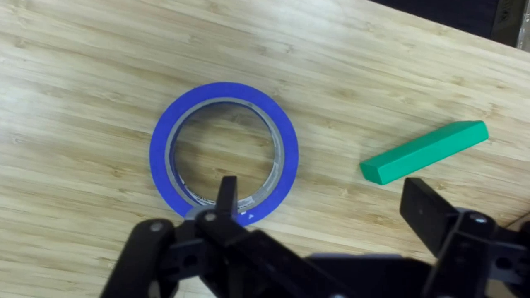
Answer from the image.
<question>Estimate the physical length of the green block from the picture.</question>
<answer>3.8 in</answer>
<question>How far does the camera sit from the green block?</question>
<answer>8.7 in</answer>
